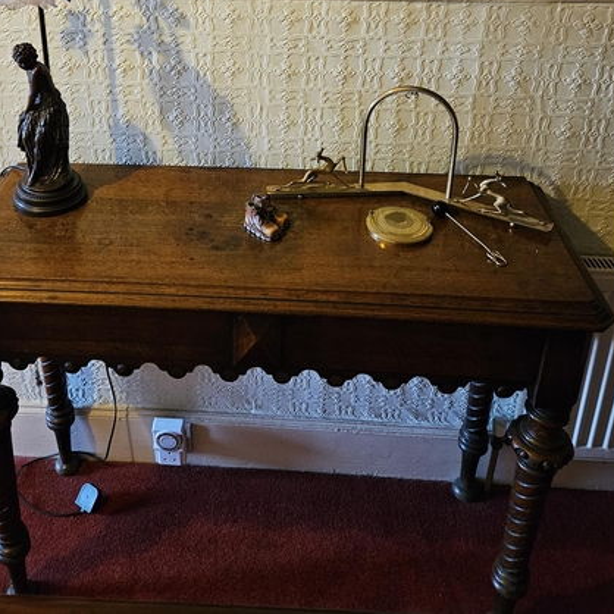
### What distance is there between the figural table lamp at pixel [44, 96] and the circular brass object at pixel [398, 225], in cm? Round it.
60 cm

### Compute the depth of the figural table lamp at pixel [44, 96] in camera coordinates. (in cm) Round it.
198 cm

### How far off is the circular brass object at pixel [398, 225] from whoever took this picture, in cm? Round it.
198 cm

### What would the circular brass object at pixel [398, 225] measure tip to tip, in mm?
105 mm

